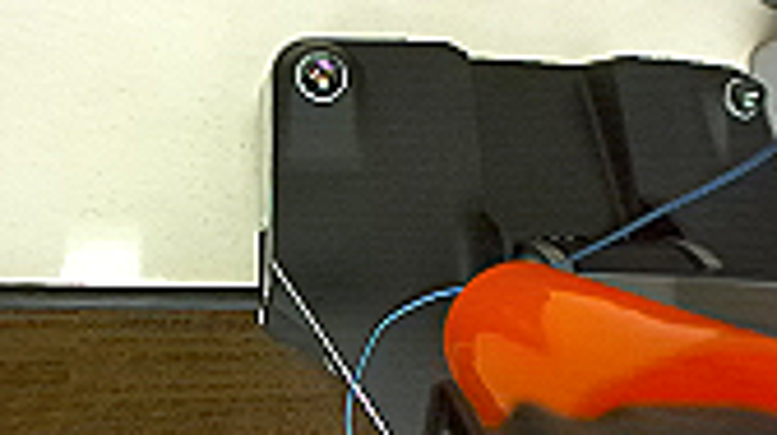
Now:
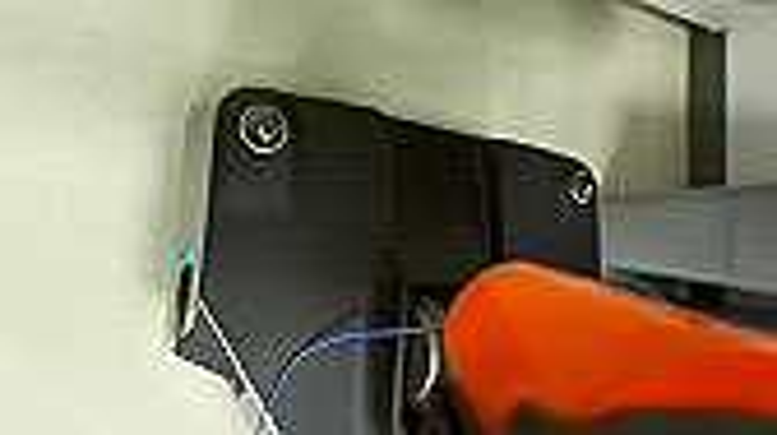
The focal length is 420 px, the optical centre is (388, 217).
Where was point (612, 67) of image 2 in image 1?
out of view
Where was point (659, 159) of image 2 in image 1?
out of view
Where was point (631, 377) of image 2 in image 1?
on the gripper
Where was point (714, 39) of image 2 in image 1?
out of view
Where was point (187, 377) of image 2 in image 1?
hidden
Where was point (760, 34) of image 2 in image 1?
out of view
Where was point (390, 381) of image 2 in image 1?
hidden
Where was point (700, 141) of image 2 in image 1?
out of view
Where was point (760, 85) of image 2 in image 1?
out of view
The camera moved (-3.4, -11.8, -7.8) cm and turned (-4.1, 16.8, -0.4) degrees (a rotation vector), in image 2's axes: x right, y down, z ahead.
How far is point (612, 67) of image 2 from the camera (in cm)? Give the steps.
In image 1: out of view, so can't triangulate
Depth by eye ~ 123.8 cm
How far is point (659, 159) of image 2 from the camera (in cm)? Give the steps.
In image 1: out of view, so can't triangulate
Depth by eye ~ 133.9 cm
